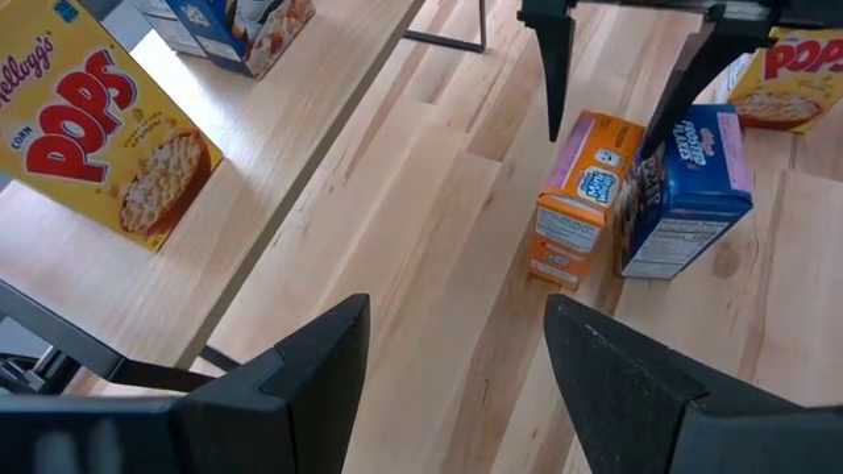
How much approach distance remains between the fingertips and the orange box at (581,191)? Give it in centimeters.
13.7 centimeters
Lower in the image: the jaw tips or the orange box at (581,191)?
The jaw tips
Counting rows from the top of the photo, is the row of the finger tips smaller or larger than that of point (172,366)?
Smaller
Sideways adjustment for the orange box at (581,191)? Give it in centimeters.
Right 7.7 centimeters
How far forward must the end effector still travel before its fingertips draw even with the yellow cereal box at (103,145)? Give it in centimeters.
10.4 centimeters
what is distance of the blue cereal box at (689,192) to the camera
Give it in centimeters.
23.1 centimeters
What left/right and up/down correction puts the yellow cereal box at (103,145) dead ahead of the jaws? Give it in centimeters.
Left 16.0 centimeters, up 3.0 centimeters
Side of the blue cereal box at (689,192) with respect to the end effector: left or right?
Right
